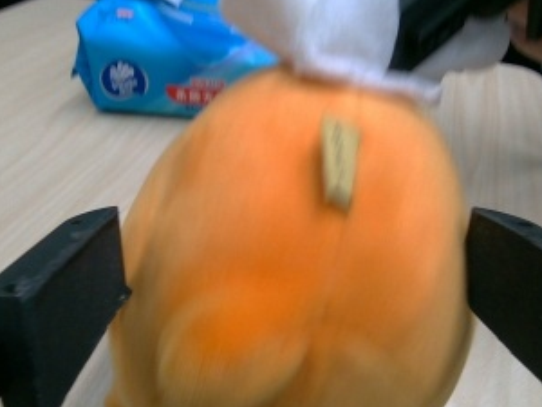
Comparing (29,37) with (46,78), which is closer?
(46,78)

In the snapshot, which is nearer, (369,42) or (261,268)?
(261,268)

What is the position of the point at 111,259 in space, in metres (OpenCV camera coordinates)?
(-0.032, 0.011, 0.078)

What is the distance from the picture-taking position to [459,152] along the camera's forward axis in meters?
0.283

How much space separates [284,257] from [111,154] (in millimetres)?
220

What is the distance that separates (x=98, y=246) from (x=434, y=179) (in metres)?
0.077

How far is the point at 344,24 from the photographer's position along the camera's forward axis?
100 mm

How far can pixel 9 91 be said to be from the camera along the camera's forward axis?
0.323 meters

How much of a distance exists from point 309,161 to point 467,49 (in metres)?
0.081

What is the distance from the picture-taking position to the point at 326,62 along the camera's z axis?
0.334 feet

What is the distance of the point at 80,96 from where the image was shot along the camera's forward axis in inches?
12.55

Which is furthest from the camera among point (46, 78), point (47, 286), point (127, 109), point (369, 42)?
point (46, 78)

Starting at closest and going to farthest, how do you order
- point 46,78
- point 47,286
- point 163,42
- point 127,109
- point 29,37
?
point 47,286, point 163,42, point 127,109, point 46,78, point 29,37

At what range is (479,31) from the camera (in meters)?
0.129

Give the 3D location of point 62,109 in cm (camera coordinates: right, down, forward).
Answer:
(-16.7, -7.5, 30.4)

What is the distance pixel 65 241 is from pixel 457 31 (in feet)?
0.404

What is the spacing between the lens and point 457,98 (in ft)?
1.117

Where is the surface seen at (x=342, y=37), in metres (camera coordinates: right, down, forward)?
(0.018, -0.043, 0.102)

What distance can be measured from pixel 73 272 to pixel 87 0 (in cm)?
54.7

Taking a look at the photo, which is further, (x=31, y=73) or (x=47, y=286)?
(x=31, y=73)

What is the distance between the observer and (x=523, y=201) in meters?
0.249

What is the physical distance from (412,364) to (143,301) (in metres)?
0.055

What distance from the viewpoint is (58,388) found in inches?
2.48
